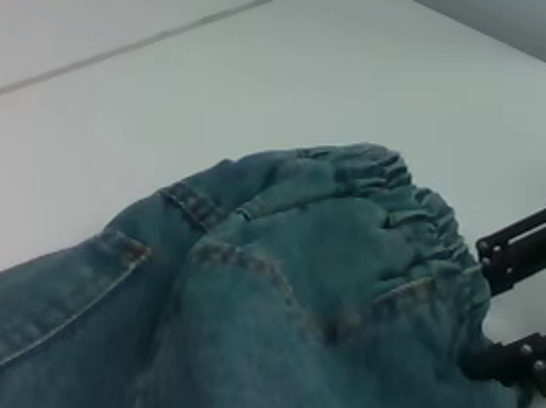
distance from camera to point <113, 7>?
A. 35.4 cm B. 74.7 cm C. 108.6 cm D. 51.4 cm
B.
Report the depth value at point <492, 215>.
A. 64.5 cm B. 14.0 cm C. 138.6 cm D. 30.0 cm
A.
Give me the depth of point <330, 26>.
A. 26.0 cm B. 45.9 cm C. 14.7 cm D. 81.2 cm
D.
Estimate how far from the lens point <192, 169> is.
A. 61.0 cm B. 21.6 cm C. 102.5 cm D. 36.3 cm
A.
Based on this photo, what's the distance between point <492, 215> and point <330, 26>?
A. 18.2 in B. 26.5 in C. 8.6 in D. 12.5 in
C.
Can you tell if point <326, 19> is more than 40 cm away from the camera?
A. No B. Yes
B.
